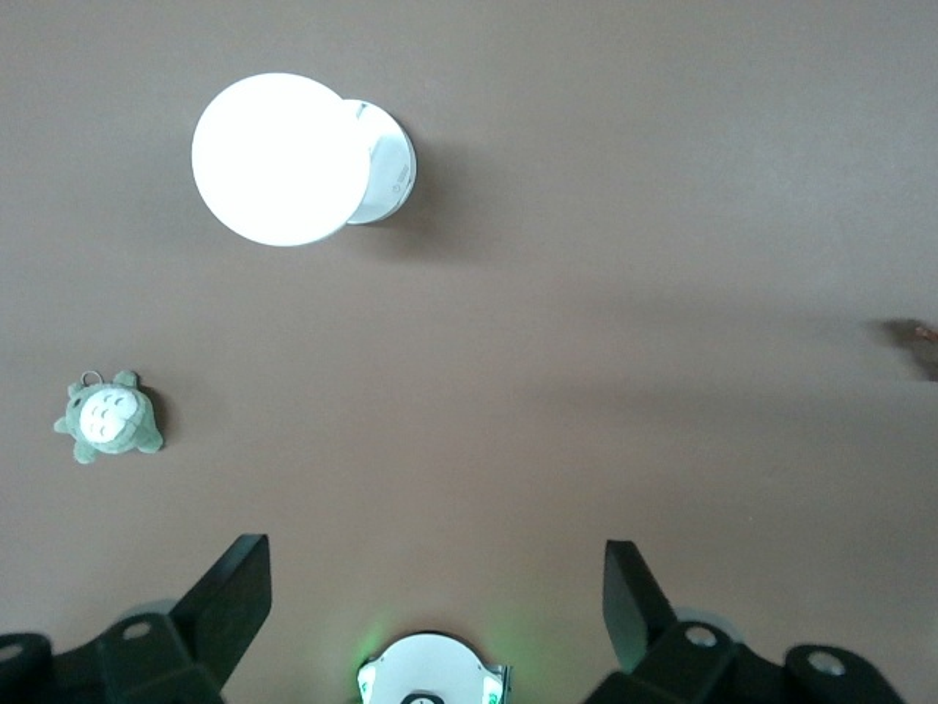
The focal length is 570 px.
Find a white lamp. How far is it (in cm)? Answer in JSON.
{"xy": [301, 160], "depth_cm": 37.9}
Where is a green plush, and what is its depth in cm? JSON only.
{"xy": [110, 418], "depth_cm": 60.9}
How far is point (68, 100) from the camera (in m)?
0.586
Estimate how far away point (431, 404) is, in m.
0.653
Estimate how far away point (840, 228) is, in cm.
58.6
